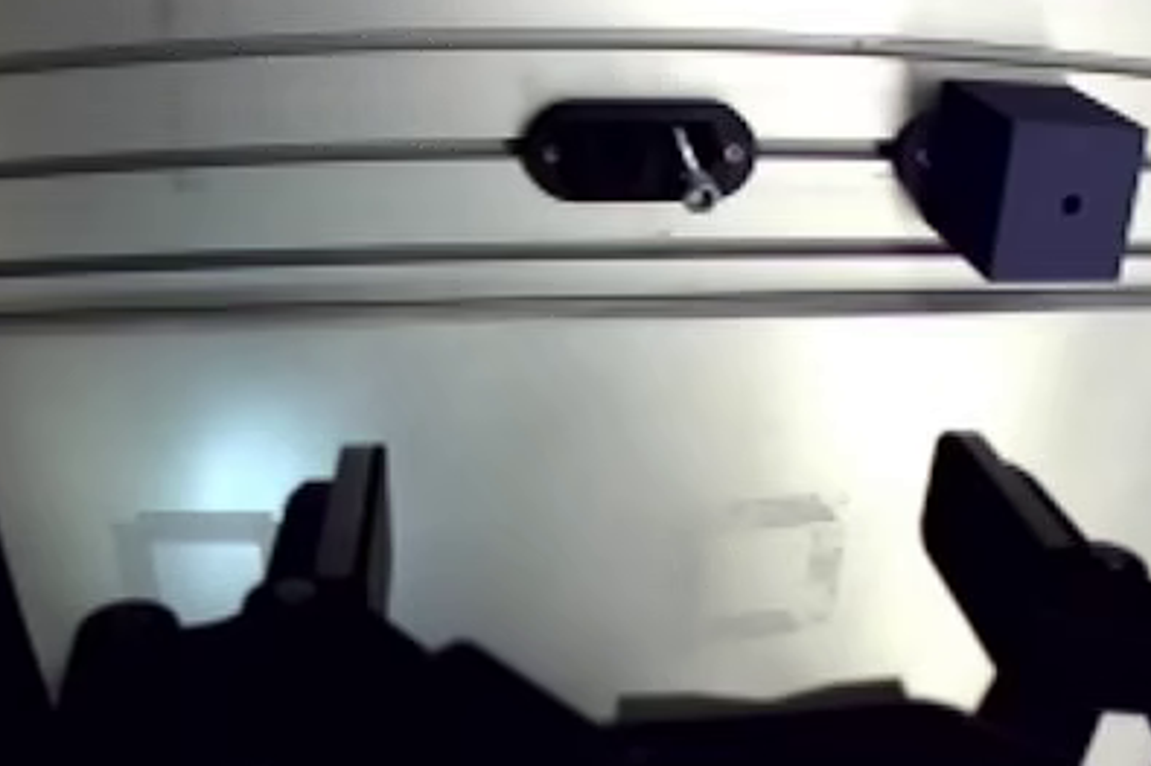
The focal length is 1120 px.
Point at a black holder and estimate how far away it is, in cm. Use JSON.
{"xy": [592, 152], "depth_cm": 47.8}
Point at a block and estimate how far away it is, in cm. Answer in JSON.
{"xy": [1024, 182], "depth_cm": 43.2}
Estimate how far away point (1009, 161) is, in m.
0.428
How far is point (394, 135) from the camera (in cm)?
48.7
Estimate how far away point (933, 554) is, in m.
0.165
